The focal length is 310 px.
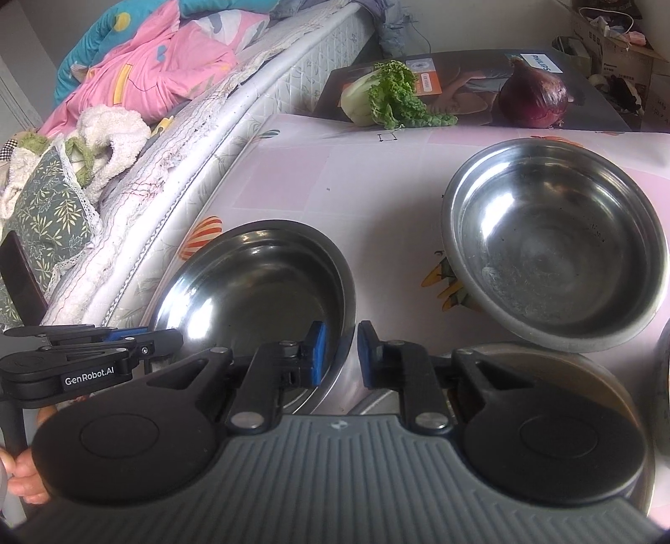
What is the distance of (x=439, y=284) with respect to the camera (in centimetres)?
21.8

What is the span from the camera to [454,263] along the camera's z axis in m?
0.173

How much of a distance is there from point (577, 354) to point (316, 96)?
888 millimetres

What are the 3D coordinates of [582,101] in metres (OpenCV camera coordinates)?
(0.406, -0.258, 0.357)

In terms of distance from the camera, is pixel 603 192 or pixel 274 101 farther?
pixel 274 101

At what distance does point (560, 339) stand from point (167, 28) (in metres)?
0.919

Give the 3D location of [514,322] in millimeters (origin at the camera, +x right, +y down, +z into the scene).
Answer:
(92, 35, 144)

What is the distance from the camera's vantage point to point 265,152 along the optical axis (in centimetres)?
40.0

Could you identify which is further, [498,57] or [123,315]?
[498,57]

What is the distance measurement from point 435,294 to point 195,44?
2.615 feet

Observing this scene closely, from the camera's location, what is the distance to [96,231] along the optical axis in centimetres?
34.2

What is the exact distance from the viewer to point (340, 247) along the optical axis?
26.6 centimetres

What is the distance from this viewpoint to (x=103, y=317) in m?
0.334

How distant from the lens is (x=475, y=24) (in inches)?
44.61

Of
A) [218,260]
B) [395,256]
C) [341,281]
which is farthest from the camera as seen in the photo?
[395,256]

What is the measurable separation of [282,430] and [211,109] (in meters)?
0.568

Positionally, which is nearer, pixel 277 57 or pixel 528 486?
pixel 528 486

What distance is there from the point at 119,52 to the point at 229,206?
597mm

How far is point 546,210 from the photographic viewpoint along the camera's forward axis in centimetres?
20.8

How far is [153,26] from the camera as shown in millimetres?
482

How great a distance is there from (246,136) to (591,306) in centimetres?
61.8

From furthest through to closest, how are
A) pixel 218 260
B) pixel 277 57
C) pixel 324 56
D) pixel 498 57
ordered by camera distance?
pixel 324 56 → pixel 277 57 → pixel 498 57 → pixel 218 260

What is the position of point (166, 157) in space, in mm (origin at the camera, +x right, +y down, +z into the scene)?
(-267, -152, 416)
